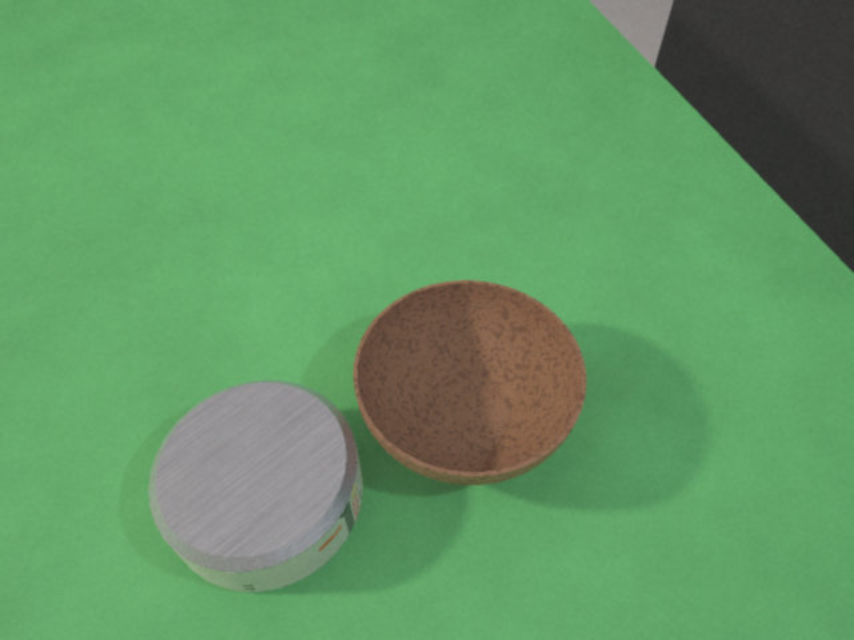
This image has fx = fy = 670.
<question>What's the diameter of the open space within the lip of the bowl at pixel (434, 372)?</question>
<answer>3.8 in</answer>
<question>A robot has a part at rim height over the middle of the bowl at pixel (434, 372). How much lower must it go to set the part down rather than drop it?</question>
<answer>1.6 in</answer>
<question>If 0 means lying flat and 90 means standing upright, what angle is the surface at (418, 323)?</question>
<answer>62 deg</answer>
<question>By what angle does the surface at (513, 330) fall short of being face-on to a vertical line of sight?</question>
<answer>58 deg</answer>
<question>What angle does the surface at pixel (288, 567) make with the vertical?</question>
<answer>1 deg</answer>
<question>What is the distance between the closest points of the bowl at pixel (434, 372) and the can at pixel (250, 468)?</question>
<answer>0.3 in</answer>
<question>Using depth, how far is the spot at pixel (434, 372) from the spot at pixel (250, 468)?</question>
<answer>4.1 in</answer>
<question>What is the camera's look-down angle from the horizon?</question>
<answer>53 deg</answer>
